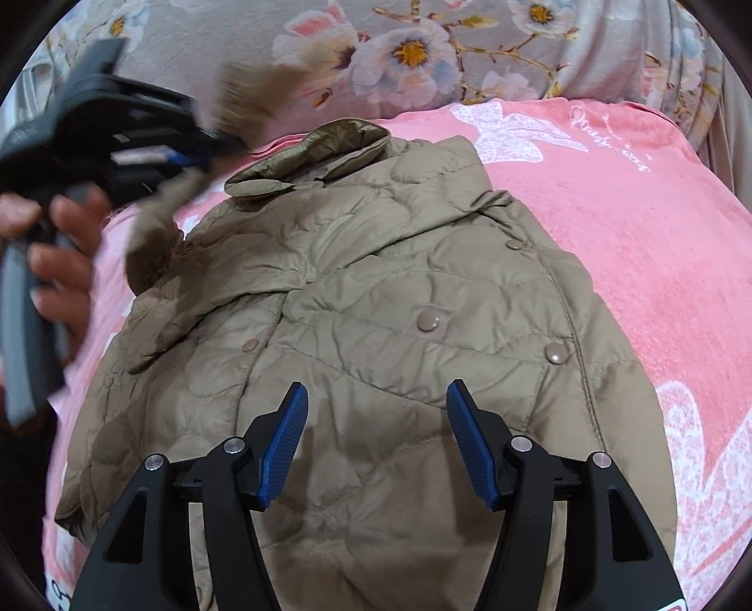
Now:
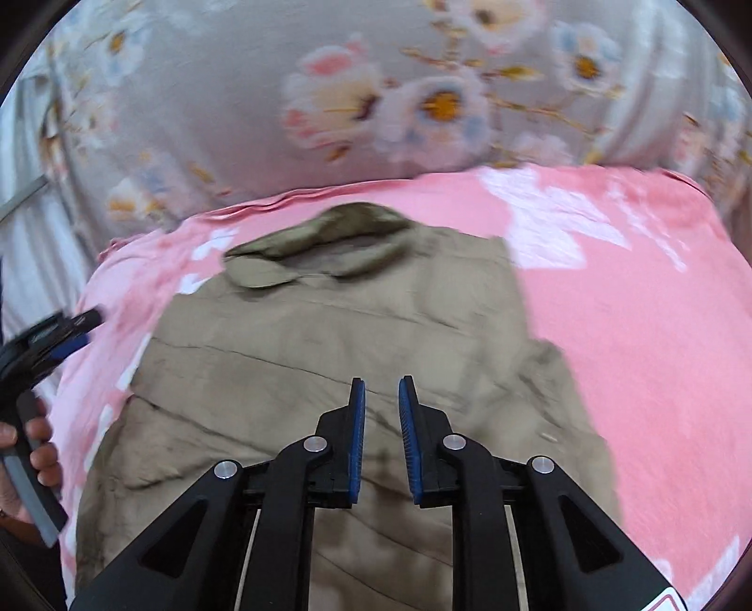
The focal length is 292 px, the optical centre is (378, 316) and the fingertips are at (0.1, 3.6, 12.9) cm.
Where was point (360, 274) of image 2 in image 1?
[346, 174]
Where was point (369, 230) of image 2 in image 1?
[352, 145]
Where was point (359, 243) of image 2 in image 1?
[344, 154]
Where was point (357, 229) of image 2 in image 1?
[342, 145]
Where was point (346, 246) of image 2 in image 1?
[333, 160]
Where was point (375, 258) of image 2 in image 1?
[358, 157]
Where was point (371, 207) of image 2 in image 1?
[353, 121]
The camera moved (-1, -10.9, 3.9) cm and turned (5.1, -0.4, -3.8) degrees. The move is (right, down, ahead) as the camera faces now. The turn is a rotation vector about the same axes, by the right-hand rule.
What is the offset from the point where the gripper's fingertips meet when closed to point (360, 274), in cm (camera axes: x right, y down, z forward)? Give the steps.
Match in image 1: (346, 174)
Lens distortion: too large to triangulate
Estimated depth: about 32.4 cm
Right of the camera = (x - centre x) * depth / focal length = (360 - 378) * 32.4 / 292 = -2.0 cm
Down from the camera = (y - centre y) * depth / focal length = (274 - 316) * 32.4 / 292 = -4.7 cm
From the fingertips = (right, down, depth) - fingertips = (-2.0, -4.7, 32.4) - (0.1, 3.6, 12.9) = (-2.1, -8.3, 19.5) cm
If I closed now, would that point be between the fingertips? no
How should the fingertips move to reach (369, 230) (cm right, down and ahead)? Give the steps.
Match in image 1: (352, 145)
Lens distortion: too large to triangulate
Estimated depth: about 34.4 cm
Right of the camera: about -1.1 cm
Down from the camera: about -10.5 cm
From the fingertips = (right, down, depth) - fingertips = (-1.1, -10.5, 34.4) - (0.1, 3.6, 12.9) = (-1.2, -14.1, 21.5) cm
If I closed now, would that point be between the fingertips? no
